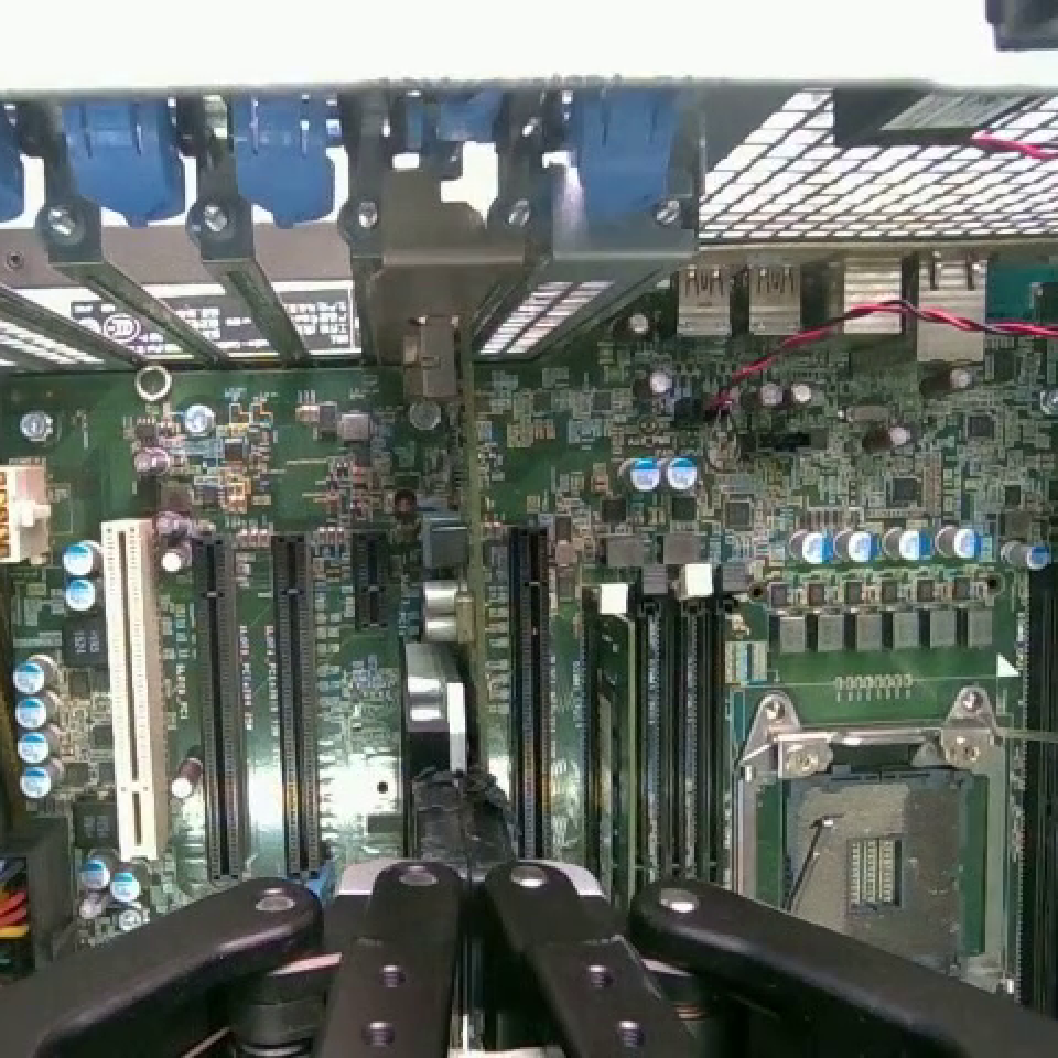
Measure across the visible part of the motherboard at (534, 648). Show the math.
Real size ≈ 27.5 cm
Edge pixels: (15, 632), (1028, 664)
Size in pixels = √((1028 - 15)² + (664 - 632)²) = 1014 px
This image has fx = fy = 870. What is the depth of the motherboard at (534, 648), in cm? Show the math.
Distance from the camera = focal length · real size / size in pixels = 870 · 27.5 / 1014 = 23.6 cm
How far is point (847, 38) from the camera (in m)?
0.077
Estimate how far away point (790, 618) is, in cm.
22.7
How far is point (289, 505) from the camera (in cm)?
22.7
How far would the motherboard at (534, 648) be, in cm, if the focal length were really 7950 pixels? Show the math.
Distance from the camera = focal length · real size / size in pixels = 7950 · 27.5 / 1014 = 215.6 cm
